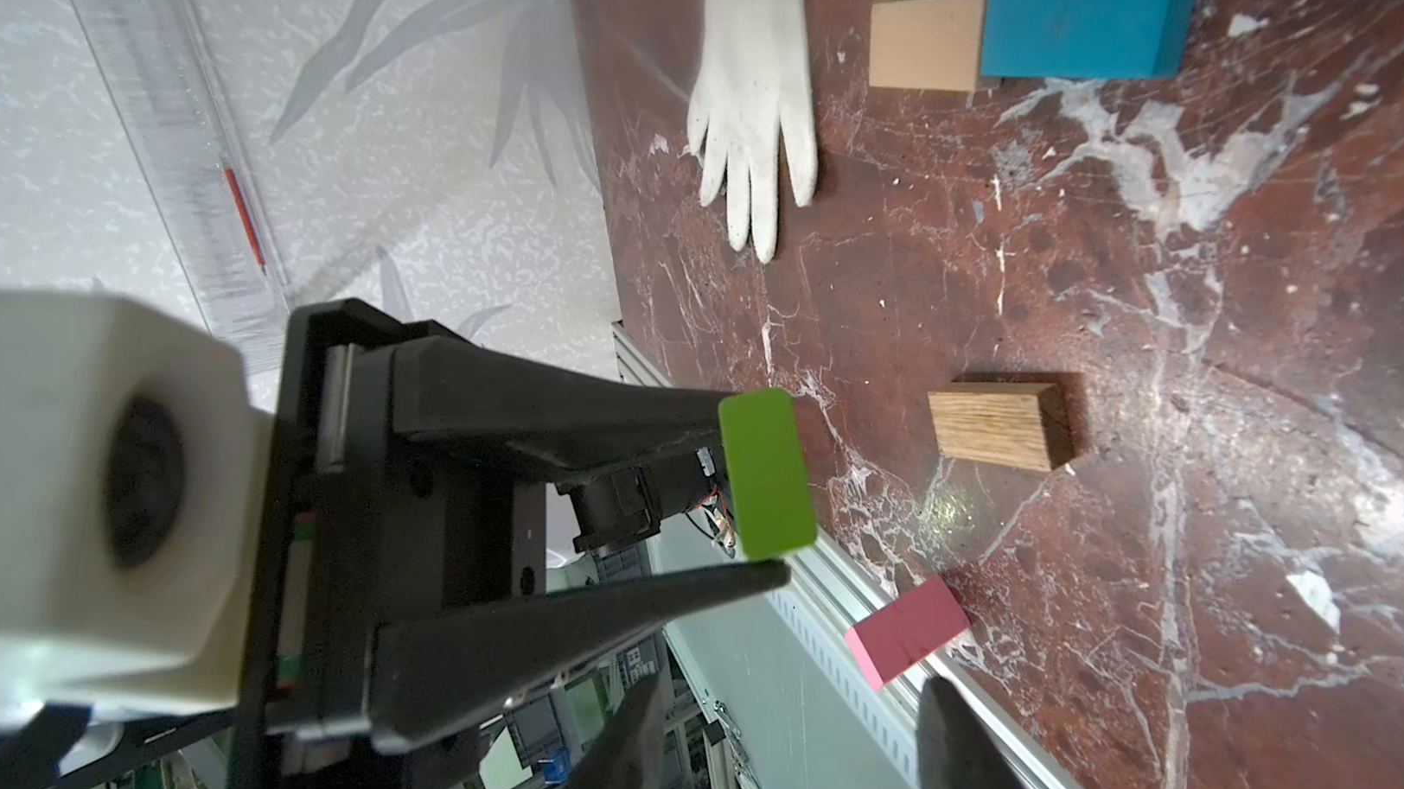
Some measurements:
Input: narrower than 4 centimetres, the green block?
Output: Yes.
